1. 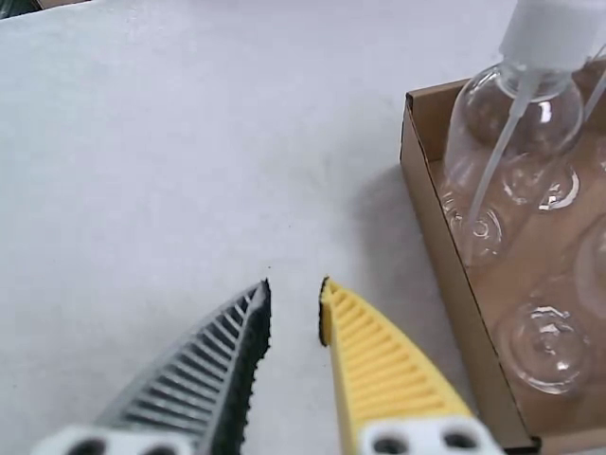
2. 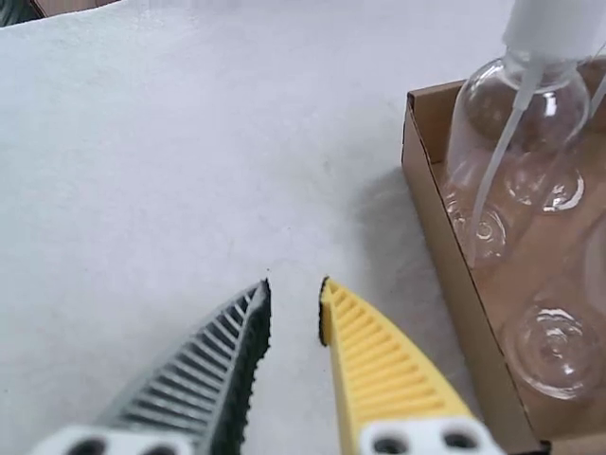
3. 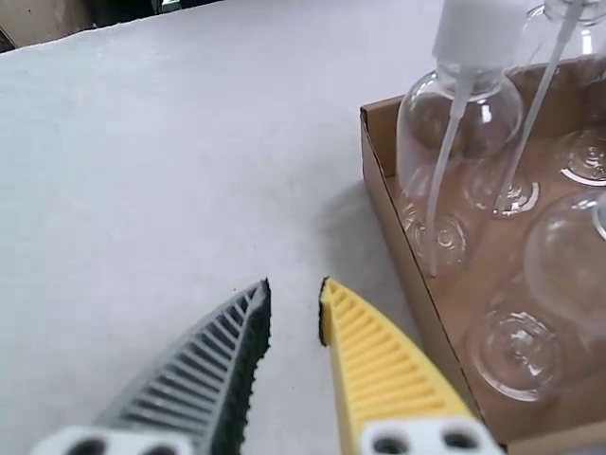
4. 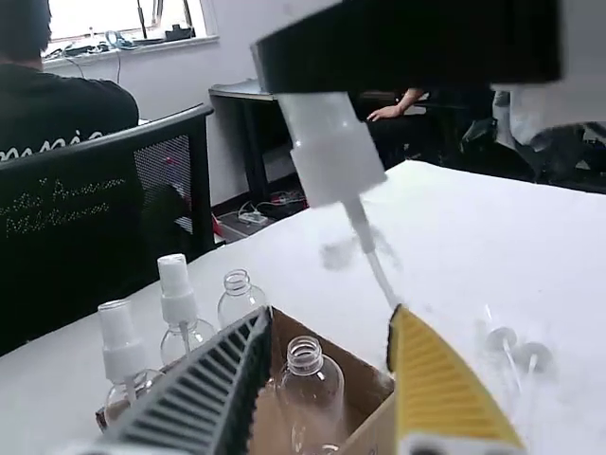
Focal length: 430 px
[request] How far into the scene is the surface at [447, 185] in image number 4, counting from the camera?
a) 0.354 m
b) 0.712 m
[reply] b
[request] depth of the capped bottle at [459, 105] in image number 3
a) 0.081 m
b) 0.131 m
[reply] b
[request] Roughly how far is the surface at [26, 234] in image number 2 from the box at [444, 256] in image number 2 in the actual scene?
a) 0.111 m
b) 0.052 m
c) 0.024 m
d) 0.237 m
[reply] d
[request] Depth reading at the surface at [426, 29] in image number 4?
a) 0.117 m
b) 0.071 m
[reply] b
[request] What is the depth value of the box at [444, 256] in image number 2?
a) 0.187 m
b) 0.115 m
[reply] a
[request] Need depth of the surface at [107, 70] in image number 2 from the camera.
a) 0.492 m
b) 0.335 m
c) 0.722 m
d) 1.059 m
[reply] b
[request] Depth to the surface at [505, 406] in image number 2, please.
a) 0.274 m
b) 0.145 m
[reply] b
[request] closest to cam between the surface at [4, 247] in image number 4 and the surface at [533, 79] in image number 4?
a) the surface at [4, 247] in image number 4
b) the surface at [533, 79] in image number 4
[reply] b
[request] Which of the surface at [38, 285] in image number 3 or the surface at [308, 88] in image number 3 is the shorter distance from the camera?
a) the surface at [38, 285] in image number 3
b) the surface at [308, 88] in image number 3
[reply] a
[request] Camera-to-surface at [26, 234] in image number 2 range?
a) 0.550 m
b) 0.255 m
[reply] b
